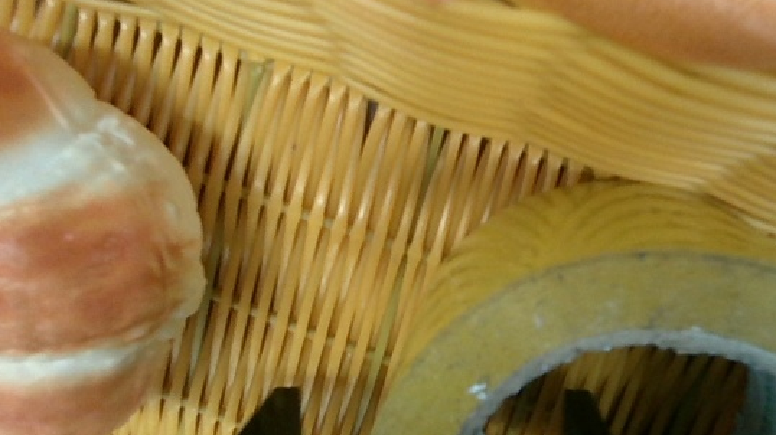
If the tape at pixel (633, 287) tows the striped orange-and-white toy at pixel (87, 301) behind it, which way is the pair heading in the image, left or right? Right.
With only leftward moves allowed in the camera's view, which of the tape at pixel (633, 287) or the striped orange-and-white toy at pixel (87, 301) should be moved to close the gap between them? The tape.
